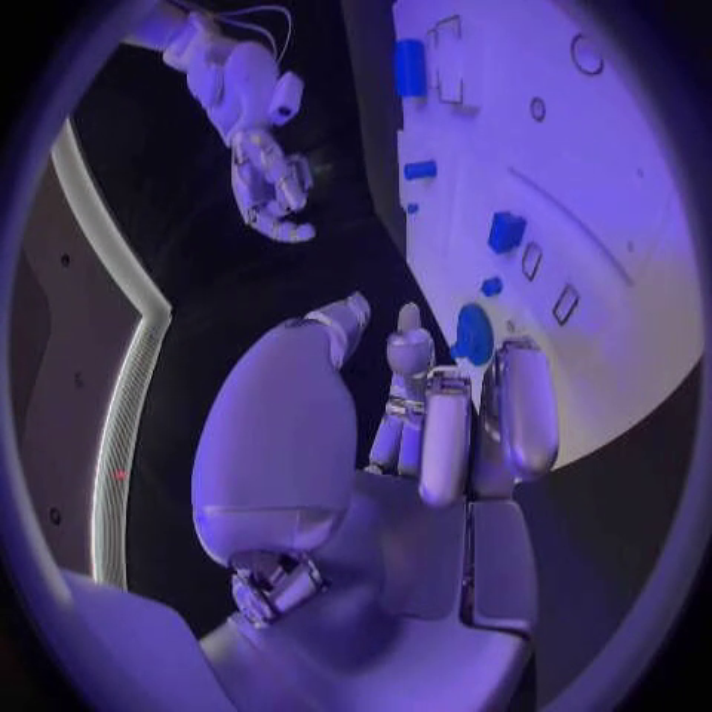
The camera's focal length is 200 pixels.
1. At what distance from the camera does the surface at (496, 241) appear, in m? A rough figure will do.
0.12 m
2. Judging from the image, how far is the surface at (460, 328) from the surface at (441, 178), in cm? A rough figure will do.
15 cm
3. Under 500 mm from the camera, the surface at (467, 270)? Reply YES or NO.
YES
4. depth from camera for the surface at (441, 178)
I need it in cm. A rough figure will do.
19 cm
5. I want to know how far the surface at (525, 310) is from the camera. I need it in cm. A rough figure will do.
13 cm
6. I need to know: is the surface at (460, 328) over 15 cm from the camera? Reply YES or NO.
YES
